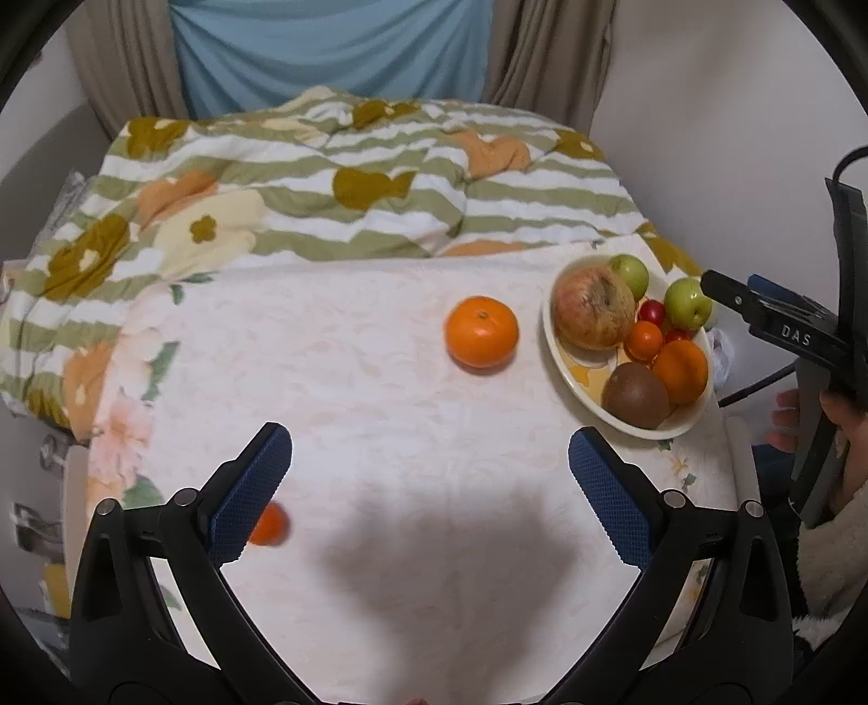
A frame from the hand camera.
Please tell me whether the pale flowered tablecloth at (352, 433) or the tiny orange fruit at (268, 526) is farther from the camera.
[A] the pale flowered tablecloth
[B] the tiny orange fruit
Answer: [A]
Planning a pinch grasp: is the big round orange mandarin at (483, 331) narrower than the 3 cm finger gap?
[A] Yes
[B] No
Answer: [B]
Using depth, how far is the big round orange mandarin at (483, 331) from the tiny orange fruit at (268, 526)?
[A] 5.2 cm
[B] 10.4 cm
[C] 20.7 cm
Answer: [C]
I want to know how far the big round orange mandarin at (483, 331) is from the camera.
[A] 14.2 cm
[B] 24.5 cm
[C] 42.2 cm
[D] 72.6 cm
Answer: [B]
